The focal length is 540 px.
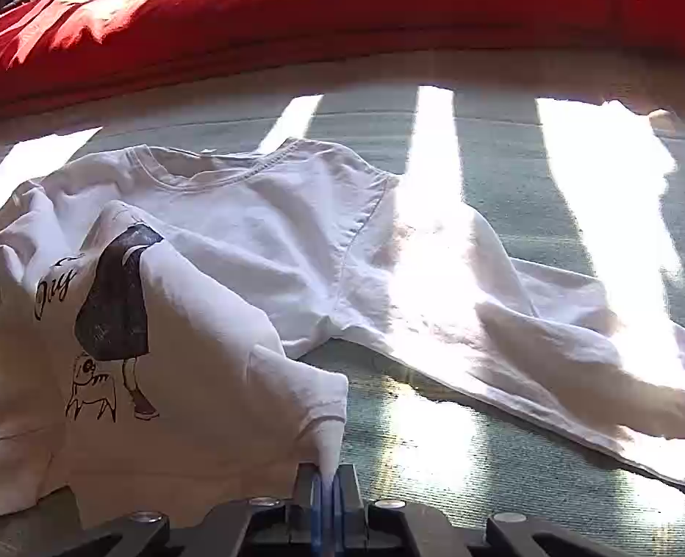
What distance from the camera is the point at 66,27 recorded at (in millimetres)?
803

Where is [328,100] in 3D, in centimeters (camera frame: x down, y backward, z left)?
(-21.1, -62.4, 1.5)

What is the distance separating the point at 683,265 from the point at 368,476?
299 millimetres

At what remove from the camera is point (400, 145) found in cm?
52.3

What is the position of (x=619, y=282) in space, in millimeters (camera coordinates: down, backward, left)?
(-2, -366, -202)

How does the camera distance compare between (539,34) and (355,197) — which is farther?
(539,34)

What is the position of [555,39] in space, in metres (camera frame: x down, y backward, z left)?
(-0.346, -0.683, -0.298)

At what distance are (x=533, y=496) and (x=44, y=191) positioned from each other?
51.2cm

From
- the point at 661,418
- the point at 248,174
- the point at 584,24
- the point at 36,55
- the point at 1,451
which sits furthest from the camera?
the point at 36,55

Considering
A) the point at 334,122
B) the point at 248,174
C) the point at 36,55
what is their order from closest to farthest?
1. the point at 248,174
2. the point at 334,122
3. the point at 36,55

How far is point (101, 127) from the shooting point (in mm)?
702

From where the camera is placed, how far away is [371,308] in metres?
0.361

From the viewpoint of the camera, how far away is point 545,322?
319 mm

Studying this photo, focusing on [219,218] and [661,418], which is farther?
[219,218]

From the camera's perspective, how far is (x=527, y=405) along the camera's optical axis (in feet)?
0.977

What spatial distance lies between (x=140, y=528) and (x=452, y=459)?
0.230m

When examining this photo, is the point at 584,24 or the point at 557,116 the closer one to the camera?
the point at 557,116

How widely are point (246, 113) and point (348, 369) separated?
414 mm

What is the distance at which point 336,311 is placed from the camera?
14.23 inches

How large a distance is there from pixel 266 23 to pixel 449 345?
58.5cm

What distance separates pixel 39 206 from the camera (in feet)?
1.477

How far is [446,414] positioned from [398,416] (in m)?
0.027

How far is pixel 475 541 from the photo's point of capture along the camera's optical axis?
0.263 feet
